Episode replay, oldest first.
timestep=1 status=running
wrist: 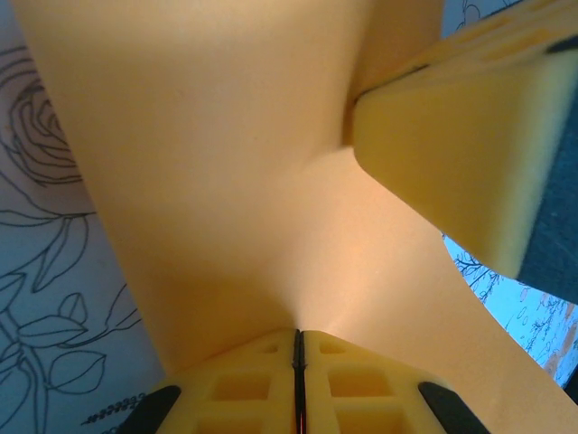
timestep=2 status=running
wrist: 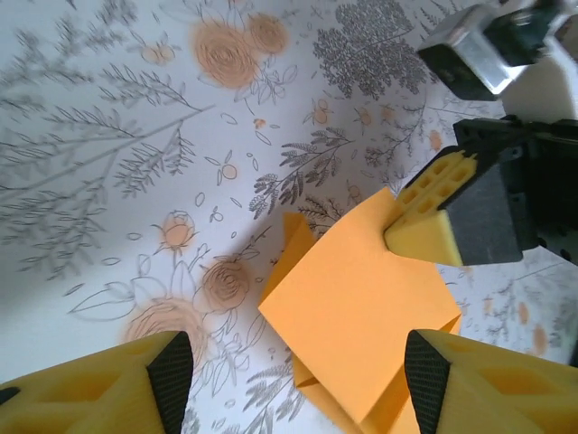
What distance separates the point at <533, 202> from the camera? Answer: 7.1 in
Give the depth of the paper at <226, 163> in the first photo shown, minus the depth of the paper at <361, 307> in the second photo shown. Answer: -4.8 in
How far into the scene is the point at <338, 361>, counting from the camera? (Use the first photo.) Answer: 2.8 in
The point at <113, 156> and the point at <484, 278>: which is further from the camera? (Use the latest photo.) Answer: the point at <484, 278>
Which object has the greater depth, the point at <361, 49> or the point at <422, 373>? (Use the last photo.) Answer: the point at <361, 49>
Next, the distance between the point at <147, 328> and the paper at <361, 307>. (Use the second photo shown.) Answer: 4.4 in
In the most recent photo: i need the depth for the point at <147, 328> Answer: 6.6 in
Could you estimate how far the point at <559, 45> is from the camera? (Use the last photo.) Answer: 6.0 in
